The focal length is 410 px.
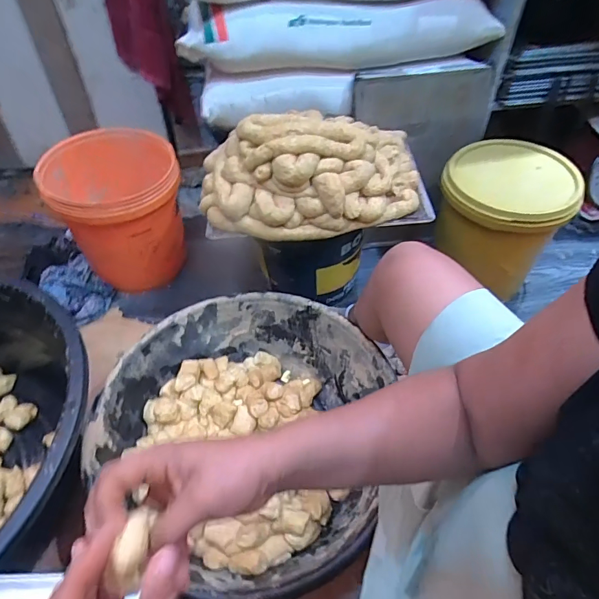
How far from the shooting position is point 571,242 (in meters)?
1.198

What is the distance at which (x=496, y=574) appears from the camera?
32.0 centimetres

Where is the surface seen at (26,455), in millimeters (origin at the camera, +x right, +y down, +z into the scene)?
(-554, 317, 842)

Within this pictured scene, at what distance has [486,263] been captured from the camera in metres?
1.000

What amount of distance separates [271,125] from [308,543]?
74.1cm

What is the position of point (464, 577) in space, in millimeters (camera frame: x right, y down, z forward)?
(136, 230, 343)

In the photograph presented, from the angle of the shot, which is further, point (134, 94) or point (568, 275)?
point (134, 94)

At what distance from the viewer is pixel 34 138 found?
139.8 centimetres

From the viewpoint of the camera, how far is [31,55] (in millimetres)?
1237

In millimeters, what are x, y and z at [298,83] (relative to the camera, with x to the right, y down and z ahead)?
(-2, -498, 957)

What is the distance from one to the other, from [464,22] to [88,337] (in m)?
1.096

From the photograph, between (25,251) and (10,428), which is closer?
(10,428)

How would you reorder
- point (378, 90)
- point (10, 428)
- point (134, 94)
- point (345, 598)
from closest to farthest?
1. point (345, 598)
2. point (10, 428)
3. point (378, 90)
4. point (134, 94)

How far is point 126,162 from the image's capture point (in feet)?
3.485

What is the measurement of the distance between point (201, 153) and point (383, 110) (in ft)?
2.321

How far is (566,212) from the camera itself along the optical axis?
32.76 inches

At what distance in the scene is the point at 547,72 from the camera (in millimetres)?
963

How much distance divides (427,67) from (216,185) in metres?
0.593

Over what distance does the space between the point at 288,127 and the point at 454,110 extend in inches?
18.04

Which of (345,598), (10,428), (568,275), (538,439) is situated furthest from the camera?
(568,275)

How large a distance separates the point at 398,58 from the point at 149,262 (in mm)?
781

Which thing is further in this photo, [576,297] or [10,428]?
[10,428]

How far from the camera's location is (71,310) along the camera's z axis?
3.465ft
